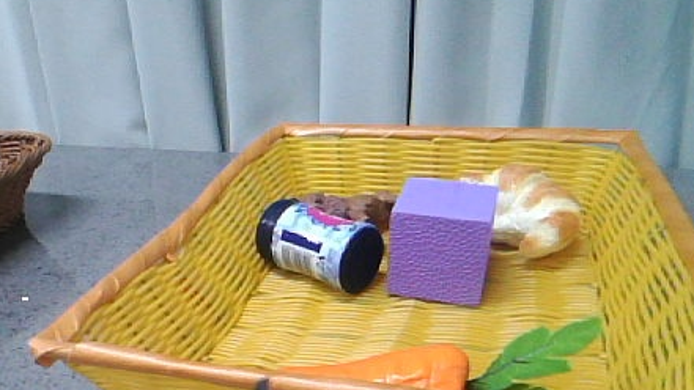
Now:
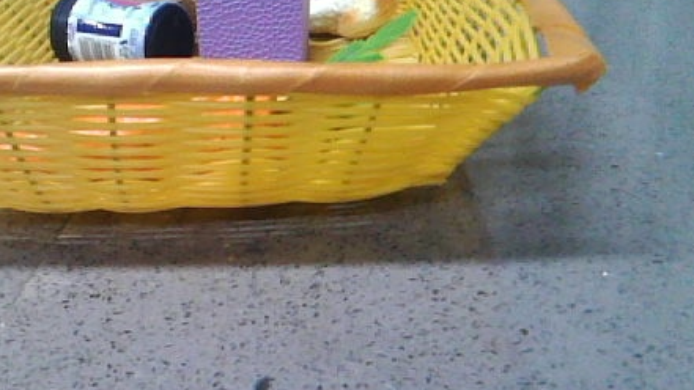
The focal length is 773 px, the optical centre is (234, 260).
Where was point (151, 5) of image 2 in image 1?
[350, 228]
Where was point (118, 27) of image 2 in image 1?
[318, 245]
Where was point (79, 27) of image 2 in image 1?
[283, 237]
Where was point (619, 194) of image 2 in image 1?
out of view
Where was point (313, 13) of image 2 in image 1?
[495, 229]
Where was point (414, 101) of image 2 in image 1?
out of view
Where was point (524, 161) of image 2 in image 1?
out of view
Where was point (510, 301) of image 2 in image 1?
out of view
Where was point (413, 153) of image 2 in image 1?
out of view
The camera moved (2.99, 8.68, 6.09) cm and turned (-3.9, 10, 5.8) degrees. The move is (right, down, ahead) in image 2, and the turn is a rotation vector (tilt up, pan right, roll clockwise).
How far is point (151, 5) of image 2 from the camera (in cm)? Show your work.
In image 1: (350, 228)
Lens distortion: small
Corrected for the turn = (350, 228) rotated by (3.9, -10, -5.8) degrees = (208, 171)
Disparity in y = 171 - 5 = 166 px
Pixels from centre = 171 - 260 = -89 px
Depth = (focal length * move down - pixels from centre * move ahead) / disparity = (773 * 8.68 - (-89) * 6.09) / 166 = (6709.64 - (-542.01)) / 166 = 7251.65 / 166 = 43.7 cm
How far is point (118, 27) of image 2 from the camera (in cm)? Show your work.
In image 1: (318, 245)
Lens distortion: small
Corrected for the turn = (318, 245) rotated by (3.9, -10, -5.8) degrees = (178, 191)
Disparity in y = 191 - 27 = 164 px
Pixels from centre = 191 - 260 = -69 px
Depth = (focal length * move down - pixels from centre * move ahead) / disparity = (773 * 8.68 - (-69) * 6.09) / 164 = (6709.64 - (-420.21)) / 164 = 7129.85 / 164 = 43.5 cm
